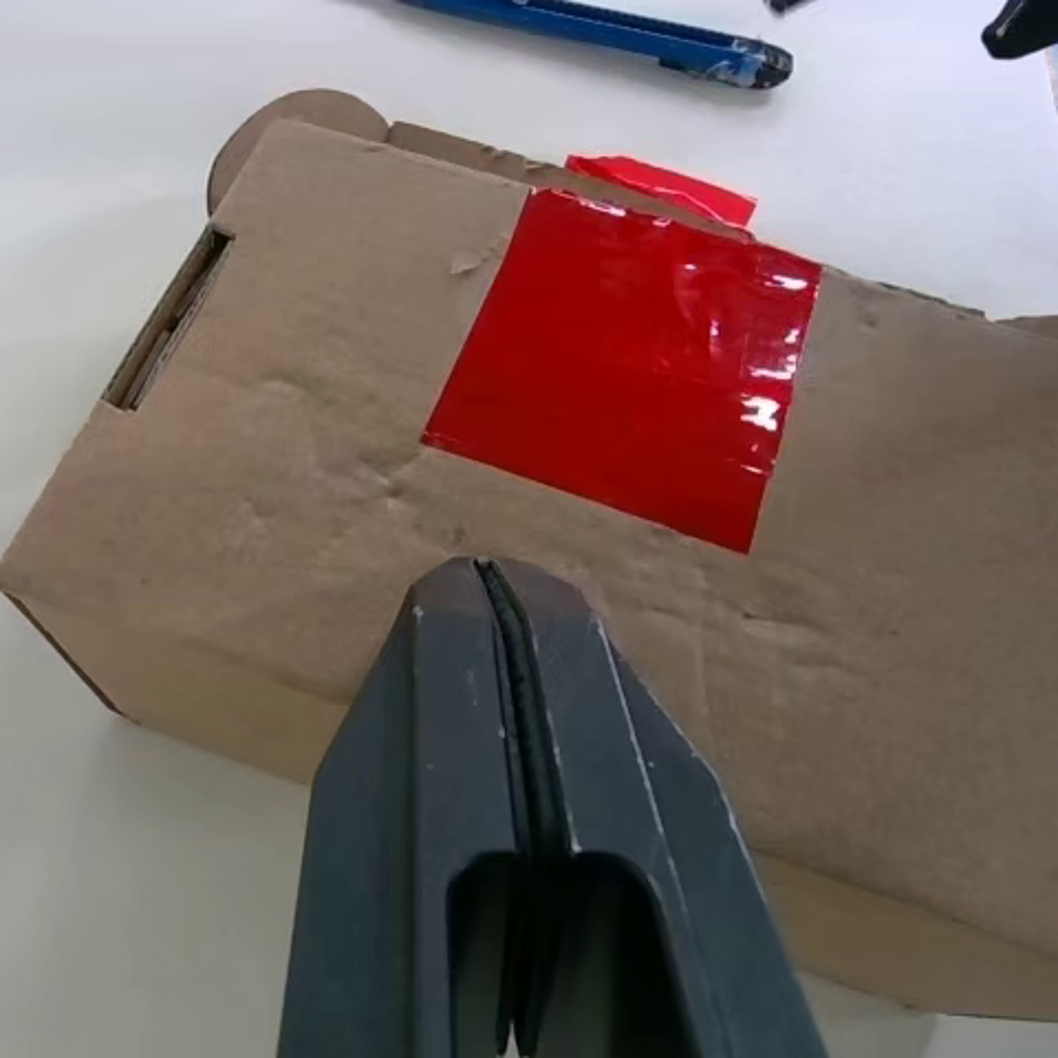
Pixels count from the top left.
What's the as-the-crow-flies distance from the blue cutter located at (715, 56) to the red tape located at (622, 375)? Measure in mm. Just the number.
186
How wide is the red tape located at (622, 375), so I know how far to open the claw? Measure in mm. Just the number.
42
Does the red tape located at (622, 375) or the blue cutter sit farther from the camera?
blue cutter
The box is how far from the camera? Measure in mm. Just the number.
99
